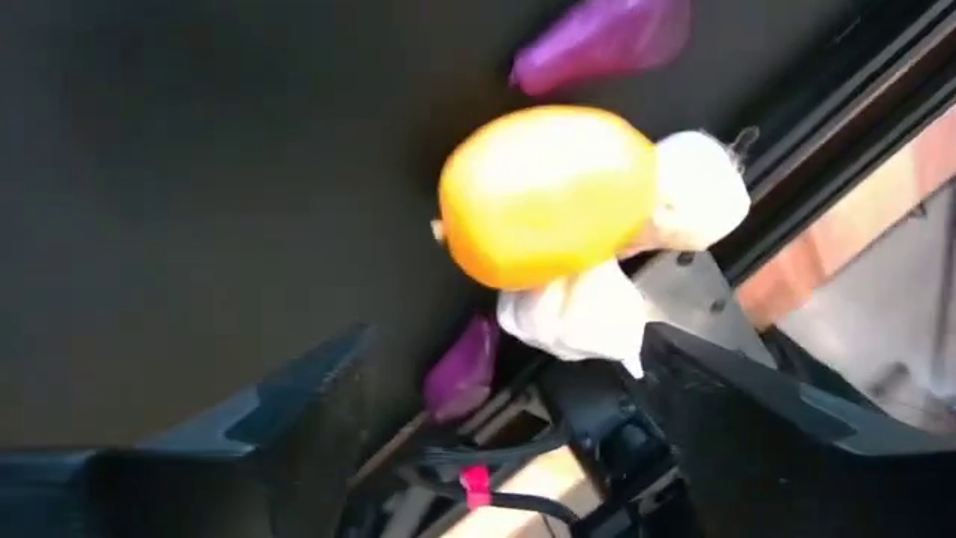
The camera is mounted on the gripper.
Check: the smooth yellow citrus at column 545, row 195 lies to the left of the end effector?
no
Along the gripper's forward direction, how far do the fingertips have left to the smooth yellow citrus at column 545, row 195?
It's 4.9 cm.
